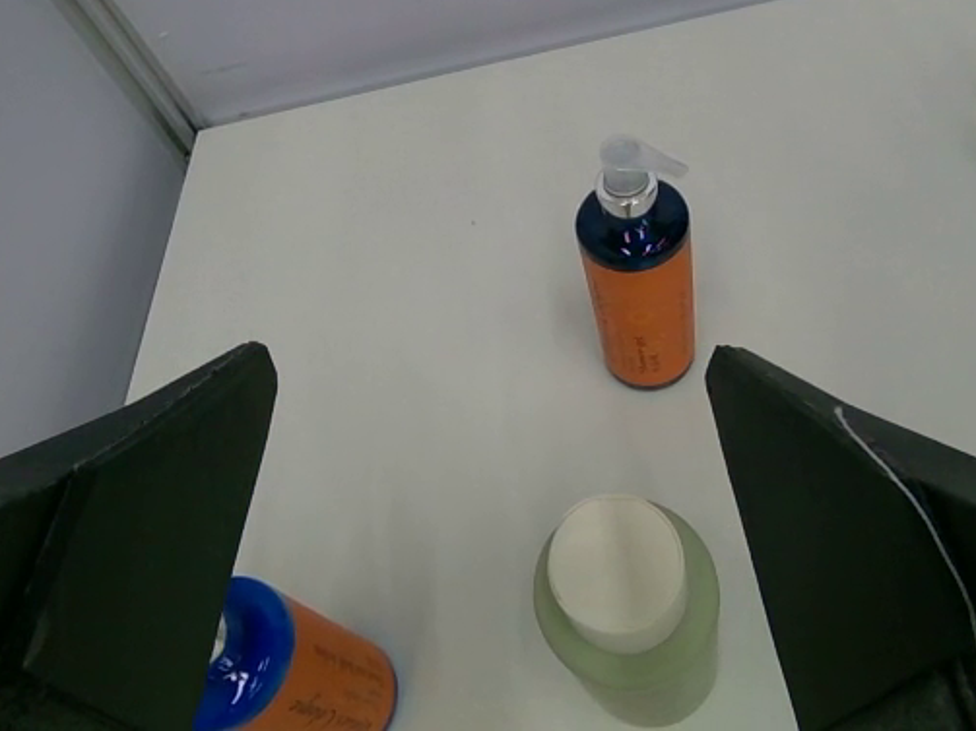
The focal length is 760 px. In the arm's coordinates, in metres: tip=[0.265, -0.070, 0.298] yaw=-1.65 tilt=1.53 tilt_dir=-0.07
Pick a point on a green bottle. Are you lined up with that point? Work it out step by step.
Green bottle: at (625, 584)
Where the gripper would land if lowered vertically: (587, 573)
Gap right in the picture ~ 0.012 m
Gap up in the picture ~ -0.004 m
Picture right, in the arm's axes = (cos(yaw), sin(yaw)) = (cos(-1.65), sin(-1.65)) = (-0.079, -0.997)
Picture up, in the arm's axes = (-sin(yaw), cos(yaw)) = (0.997, -0.079)
Move = gap right * picture right + gap up * picture up = 0.012 * (-0.079, -0.997) + (-0.004) * (0.997, -0.079) = (-0.005, -0.012) m
New position = tip + move = (0.265, -0.070) + (-0.005, -0.012) = (0.260, -0.082) m
Length of the move = sqrt((-0.005)**2 + (-0.012)**2) = 0.013 m
Lined up (within 0.02 m)? 0.013 < 0.02, so yes
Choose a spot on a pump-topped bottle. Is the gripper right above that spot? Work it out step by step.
Pump-topped bottle: at (633, 235)
Where the gripper would land if lowered vertically: (587, 573)
Gap right in the picture ~ 0.030 m
Gap up in the picture ~ 0.157 m
Picture right, in the arm's axes = (cos(yaw), sin(yaw)) = (cos(-1.65), sin(-1.65)) = (-0.079, -0.997)
Picture up, in the arm's axes = (-sin(yaw), cos(yaw)) = (0.997, -0.079)
Move = gap right * picture right + gap up * picture up = 0.030 * (-0.079, -0.997) + 0.157 * (0.997, -0.079) = (0.154, -0.042) m
New position = tip + move = (0.265, -0.070) + (0.154, -0.042) = (0.419, -0.112) m
Length of the move = sqrt(0.154**2 + (-0.042)**2) = 0.160 m
Lined up (within 0.02 m)? 0.160 >= 0.02, so no
